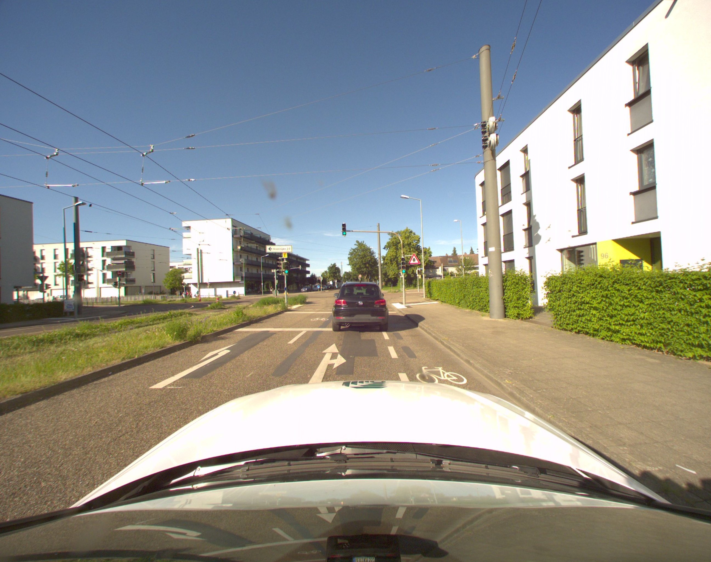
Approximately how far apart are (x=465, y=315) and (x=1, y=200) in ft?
107

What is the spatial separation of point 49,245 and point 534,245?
9091 centimetres

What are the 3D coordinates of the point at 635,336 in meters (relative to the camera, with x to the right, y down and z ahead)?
(5.41, 1.11, 5.23)

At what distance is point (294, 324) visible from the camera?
10.4 metres

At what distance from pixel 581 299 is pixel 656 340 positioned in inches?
58.5

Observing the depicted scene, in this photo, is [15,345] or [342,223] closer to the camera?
[15,345]

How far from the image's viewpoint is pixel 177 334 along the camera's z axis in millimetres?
6956

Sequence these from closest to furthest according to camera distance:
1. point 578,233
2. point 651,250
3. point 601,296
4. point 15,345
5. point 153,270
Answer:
point 601,296
point 15,345
point 651,250
point 578,233
point 153,270

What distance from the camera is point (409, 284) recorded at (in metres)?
51.1

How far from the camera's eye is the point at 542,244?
12823 millimetres

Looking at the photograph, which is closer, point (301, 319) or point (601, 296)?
point (601, 296)

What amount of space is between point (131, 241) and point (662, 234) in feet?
263

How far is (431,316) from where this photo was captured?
11.1 meters

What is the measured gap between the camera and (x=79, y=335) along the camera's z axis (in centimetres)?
906

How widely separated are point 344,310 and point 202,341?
13.2 feet

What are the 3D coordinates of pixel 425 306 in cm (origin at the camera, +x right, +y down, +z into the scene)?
(380, 159, 1557)

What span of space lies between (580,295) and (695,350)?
2.16 meters

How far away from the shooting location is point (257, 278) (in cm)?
6375

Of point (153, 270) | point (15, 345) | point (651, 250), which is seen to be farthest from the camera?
point (153, 270)

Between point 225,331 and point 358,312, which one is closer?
point 358,312

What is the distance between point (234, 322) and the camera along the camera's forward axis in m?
9.94

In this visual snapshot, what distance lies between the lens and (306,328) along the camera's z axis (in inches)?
365

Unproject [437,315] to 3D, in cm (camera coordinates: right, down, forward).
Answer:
(332, 152, 1148)
